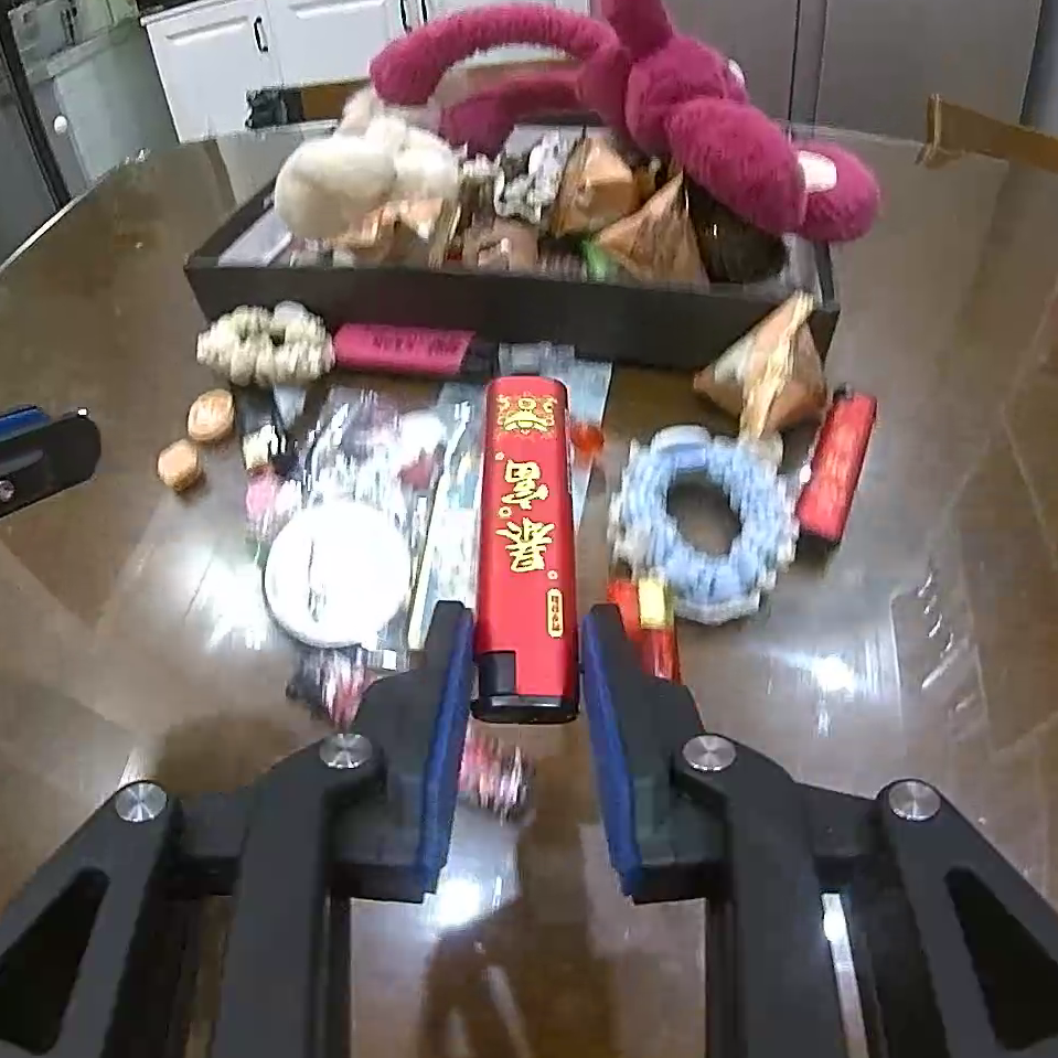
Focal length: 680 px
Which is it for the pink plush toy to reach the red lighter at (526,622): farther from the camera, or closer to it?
closer

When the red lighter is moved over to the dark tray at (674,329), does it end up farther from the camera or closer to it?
farther

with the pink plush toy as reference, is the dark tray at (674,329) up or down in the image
down

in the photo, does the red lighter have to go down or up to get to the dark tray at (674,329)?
up

